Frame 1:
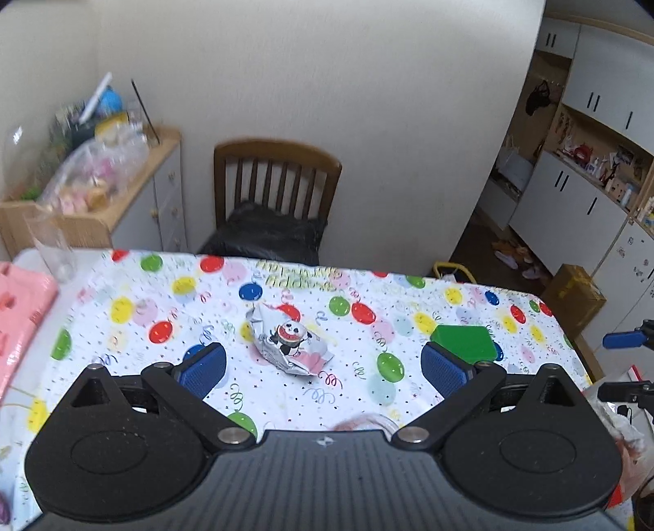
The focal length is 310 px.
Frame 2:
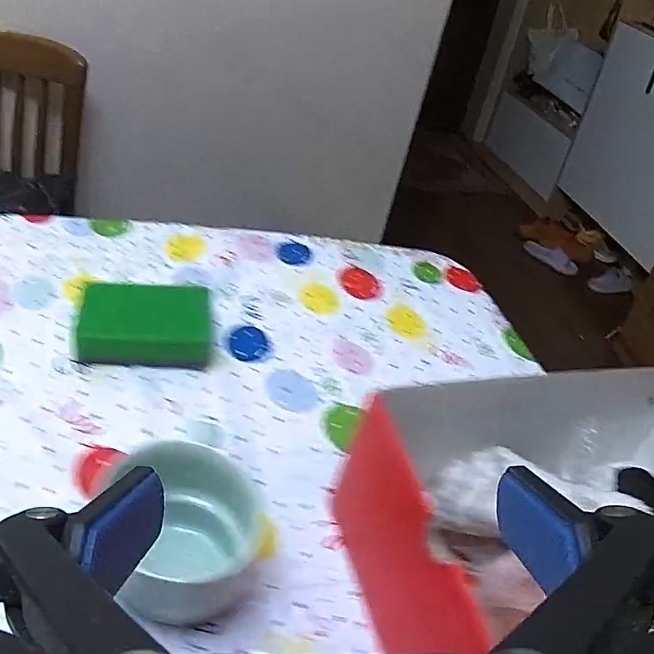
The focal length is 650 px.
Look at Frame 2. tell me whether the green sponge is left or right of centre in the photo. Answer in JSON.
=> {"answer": "left"}
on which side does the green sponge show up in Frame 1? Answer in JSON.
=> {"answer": "right"}
